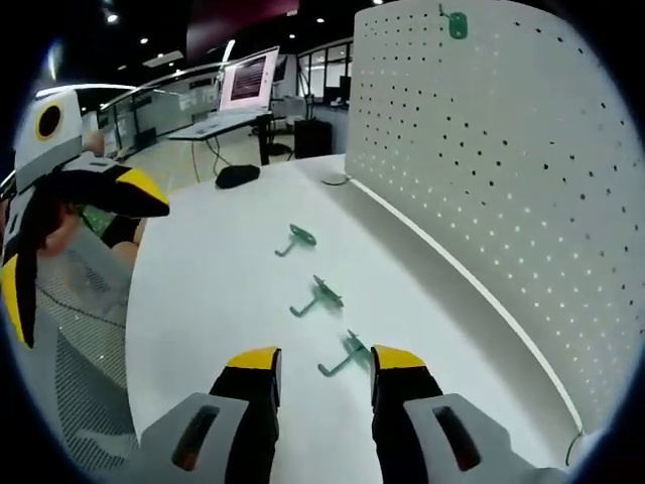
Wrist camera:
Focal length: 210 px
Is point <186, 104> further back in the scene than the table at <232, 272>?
yes
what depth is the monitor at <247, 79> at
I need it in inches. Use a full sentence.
The monitor at <247, 79> has a depth from the camera of 20.9 inches.
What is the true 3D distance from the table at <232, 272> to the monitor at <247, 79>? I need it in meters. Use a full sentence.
The monitor at <247, 79> lies at a distance from the table at <232, 272> of about 0.710 meters.
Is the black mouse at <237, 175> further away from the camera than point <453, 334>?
yes
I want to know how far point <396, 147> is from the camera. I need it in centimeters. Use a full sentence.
Point <396, 147> has a depth from the camera of 28.5 centimeters.
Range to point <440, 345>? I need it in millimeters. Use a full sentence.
Point <440, 345> sits 174 millimeters from the camera.
